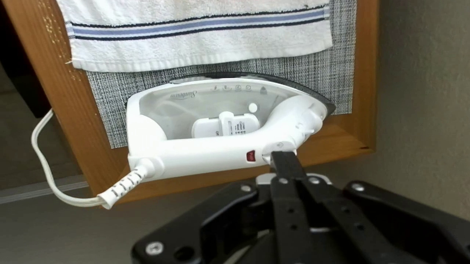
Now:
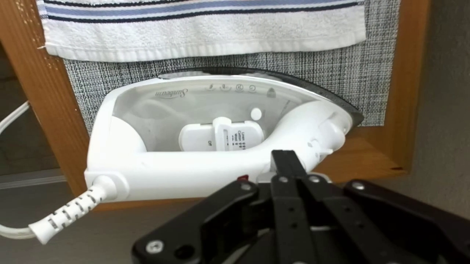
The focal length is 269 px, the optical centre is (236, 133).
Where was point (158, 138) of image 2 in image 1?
[175, 131]
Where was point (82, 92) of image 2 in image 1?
[102, 99]
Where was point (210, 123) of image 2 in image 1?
[217, 117]
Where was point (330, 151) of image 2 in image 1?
[312, 131]
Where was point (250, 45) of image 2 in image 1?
[243, 53]
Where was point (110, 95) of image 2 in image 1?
[132, 98]
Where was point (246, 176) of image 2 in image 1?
[252, 152]
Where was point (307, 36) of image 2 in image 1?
[288, 45]
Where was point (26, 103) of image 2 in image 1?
[50, 111]
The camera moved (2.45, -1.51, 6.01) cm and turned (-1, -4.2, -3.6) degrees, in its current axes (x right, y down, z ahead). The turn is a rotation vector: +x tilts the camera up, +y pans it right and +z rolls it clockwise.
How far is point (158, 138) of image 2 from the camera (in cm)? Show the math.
In image 1: (175, 131)
Lens distortion: small
Corrected for the turn = (175, 131) rotated by (1, 4.2, 3.6) degrees = (196, 123)
Shift in x = 196 − 158 = 38 px
Pixels from centre = 196 − 236 = -40 px
Depth = (focal length × move right − pixels from centre × move ahead) ÷ shift = (269 × 2.45 − (-40) × 6.01) ÷ 38 = (659.05 − (-240.4)) ÷ 38 = 899.45 ÷ 38 = 23.7 cm
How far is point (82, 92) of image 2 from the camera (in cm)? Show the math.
In image 1: (102, 99)
Lens distortion: small
Corrected for the turn = (102, 99) rotated by (1, 4.2, 3.6) degrees = (128, 88)
Shift in x = 128 − 82 = 46 px
Pixels from centre = 128 − 236 = -108 px
Depth = (focal length × move right − pixels from centre × move ahead) ÷ shift = (269 × 2.45 − (-108) × 6.01) ÷ 46 = (659.05 − (-649.08)) ÷ 46 = 1308.13 ÷ 46 = 28.4 cm
